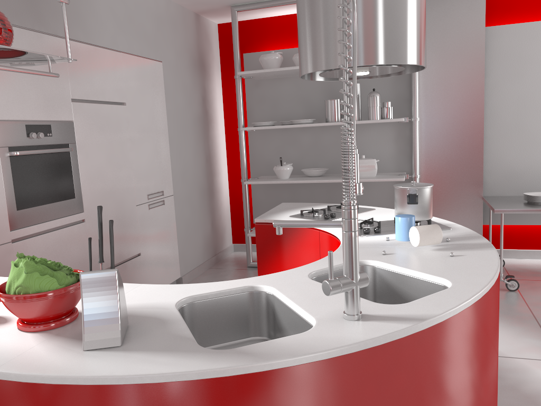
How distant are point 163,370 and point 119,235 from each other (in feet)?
8.61

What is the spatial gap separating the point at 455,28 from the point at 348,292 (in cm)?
377

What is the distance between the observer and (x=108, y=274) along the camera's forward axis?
1.15m

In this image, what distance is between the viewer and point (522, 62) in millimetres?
4139

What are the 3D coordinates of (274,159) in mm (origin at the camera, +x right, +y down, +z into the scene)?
(42, -455, 4956)

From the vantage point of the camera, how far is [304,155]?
485cm

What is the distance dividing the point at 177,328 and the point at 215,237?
12.8 ft

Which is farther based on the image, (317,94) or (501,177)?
(317,94)

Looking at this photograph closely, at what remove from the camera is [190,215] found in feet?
15.0

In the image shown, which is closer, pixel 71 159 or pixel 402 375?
pixel 402 375

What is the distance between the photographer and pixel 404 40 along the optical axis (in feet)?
7.05

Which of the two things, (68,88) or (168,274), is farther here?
(168,274)

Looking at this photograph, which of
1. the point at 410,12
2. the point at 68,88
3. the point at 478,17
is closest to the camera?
the point at 410,12

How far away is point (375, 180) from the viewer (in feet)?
13.5

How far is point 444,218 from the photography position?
4.48 m

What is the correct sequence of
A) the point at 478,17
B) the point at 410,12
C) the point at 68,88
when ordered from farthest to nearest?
the point at 478,17
the point at 68,88
the point at 410,12

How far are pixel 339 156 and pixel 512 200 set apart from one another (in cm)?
162

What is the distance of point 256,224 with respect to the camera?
108 inches

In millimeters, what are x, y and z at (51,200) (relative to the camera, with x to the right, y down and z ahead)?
(-1324, -18, 2833)

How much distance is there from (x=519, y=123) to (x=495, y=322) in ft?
10.7

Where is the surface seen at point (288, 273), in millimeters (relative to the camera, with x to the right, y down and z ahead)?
(62, 247, 1652)

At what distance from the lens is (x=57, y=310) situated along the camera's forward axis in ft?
4.10

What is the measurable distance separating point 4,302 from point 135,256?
250 centimetres
